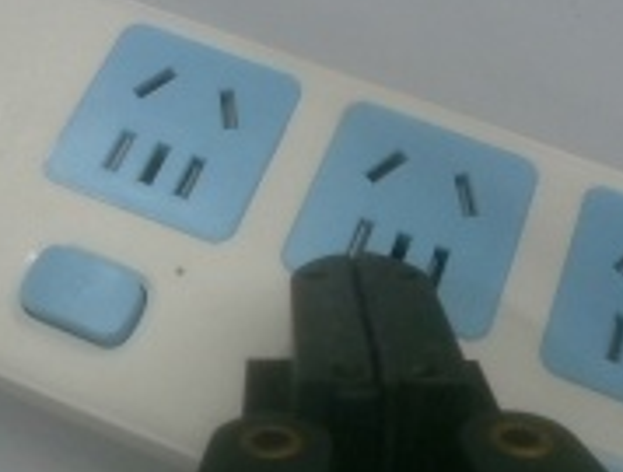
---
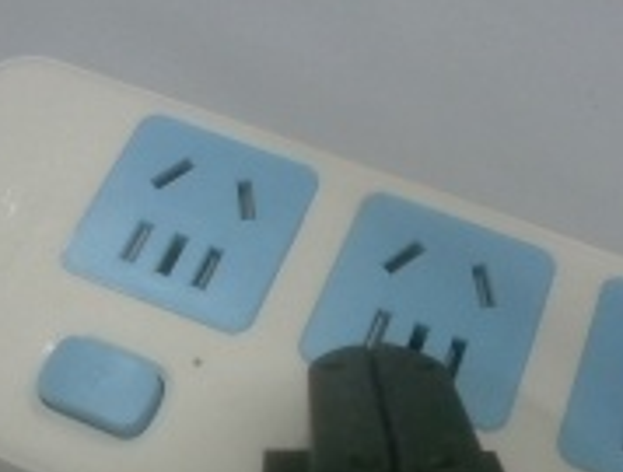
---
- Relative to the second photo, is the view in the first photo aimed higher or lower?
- lower
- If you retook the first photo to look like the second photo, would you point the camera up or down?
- up
